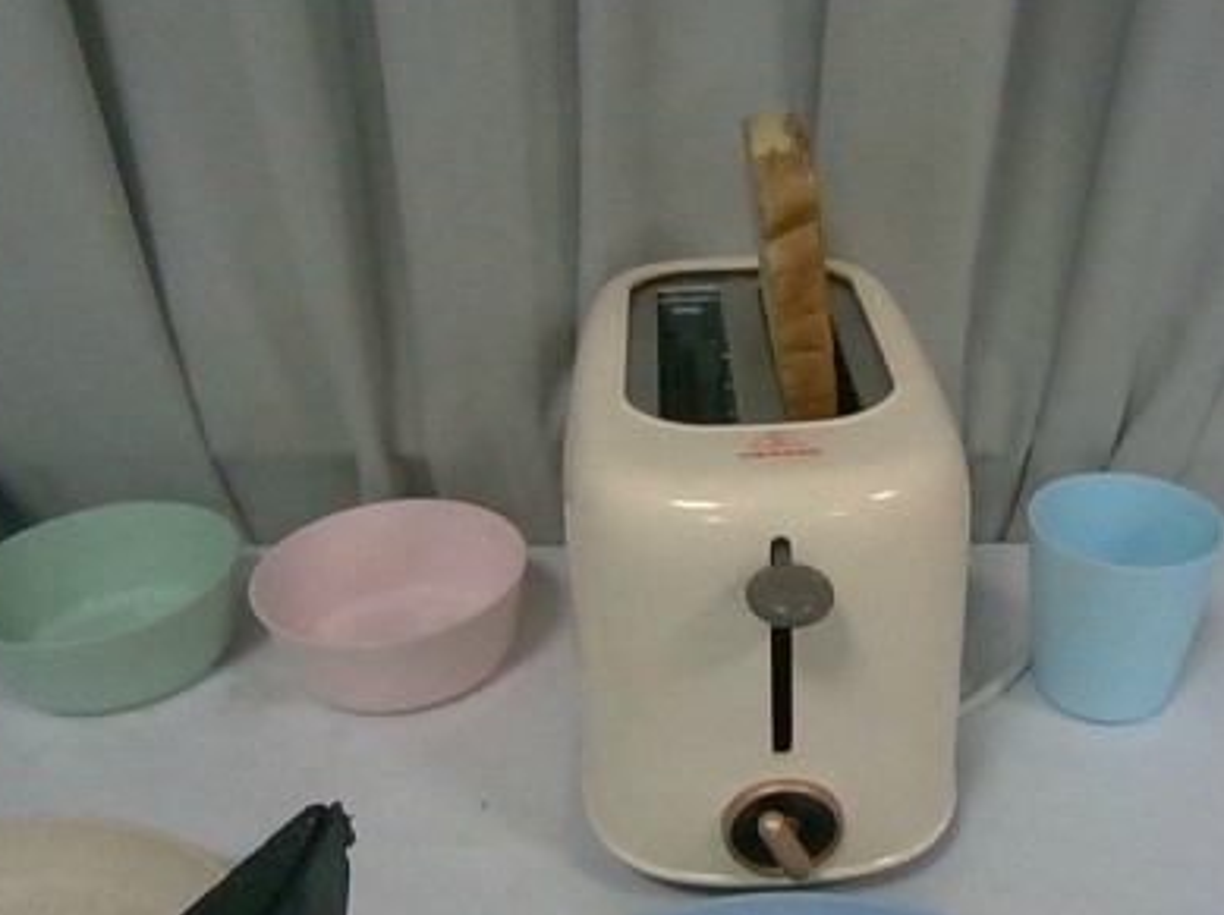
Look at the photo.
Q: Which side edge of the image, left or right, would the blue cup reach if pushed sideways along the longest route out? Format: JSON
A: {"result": "left"}
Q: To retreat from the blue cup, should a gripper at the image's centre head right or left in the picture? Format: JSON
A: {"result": "left"}
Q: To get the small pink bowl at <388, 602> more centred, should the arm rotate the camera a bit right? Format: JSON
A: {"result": "no"}
